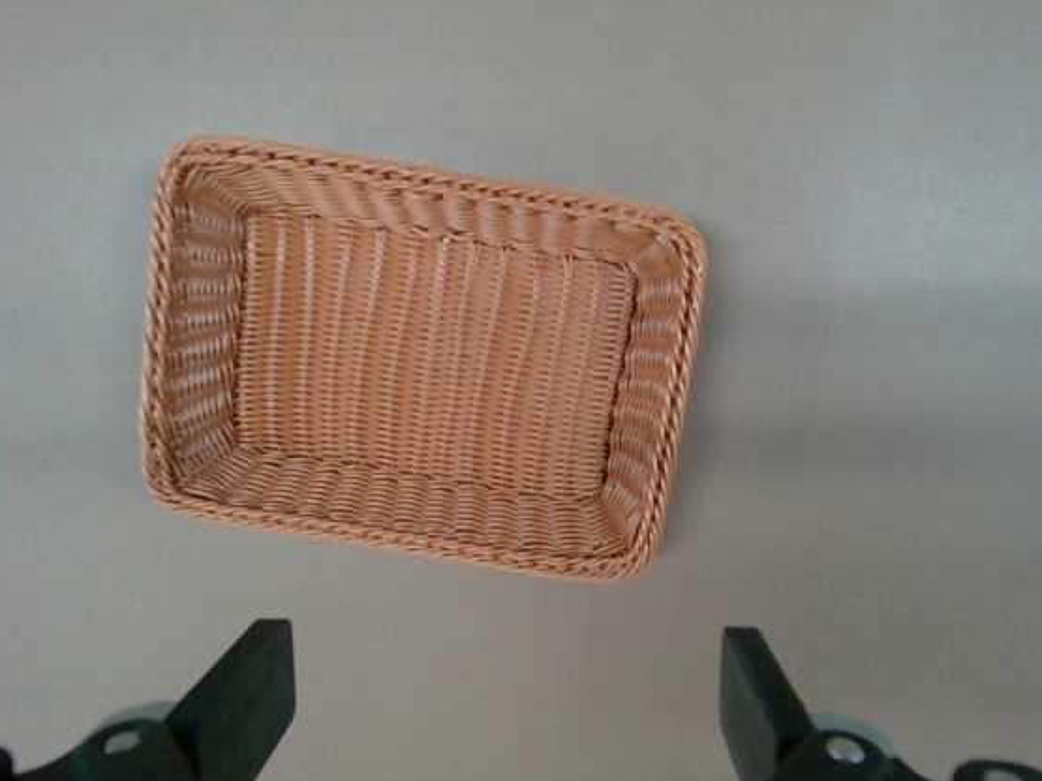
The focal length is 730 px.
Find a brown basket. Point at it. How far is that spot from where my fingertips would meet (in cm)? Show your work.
Where the fingertips would meet: at (508, 666), depth ≈ 16.4 cm
Brown basket: at (417, 359), depth ≈ 52.2 cm
Ahead = object depth − fingertip depth = 52.2 − 16.4 = 35.8 cm
Right of the fingertips ≈ -8.7 cm
Down from the fingertips ≈ -8.5 cm
Total distance = √(ahead² + right² + down²) = √(35.8² + (-8.7)² + (-8.5)²) = 37.8 cm
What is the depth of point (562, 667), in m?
0.561
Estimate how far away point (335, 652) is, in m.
0.560
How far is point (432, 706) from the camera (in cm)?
56.7
